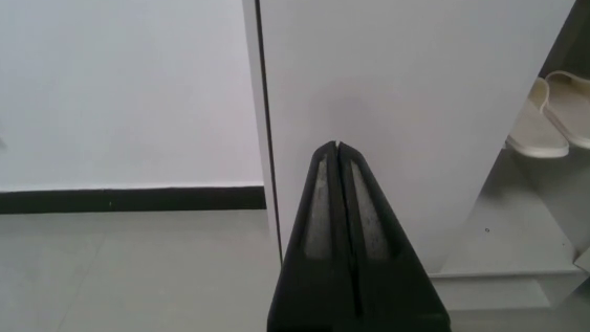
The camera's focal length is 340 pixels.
distance camera the white slippers at (567, 112)
Give it in cm.
46.5 centimeters
does the surface at (67, 180) sit closer to the lens than the surface at (566, 247) does
No
Distance of the surface at (578, 103) from the lens? Give it in cm.
48.2 centimeters
What's the depth to the surface at (75, 212)? Give it in cm.
81.5 centimeters
Find the depth of the surface at (264, 217). Give it in cm.
80.2 centimeters
Give me the depth of the surface at (267, 163). Give it in cm.
34.4 centimeters
What's the range from the camera to the surface at (189, 290)? Give it in cm.
68.2 centimeters
Any idea how far the white slippers at (567, 112) is from the surface at (578, 103)? Give it in cm.
3.9 centimeters
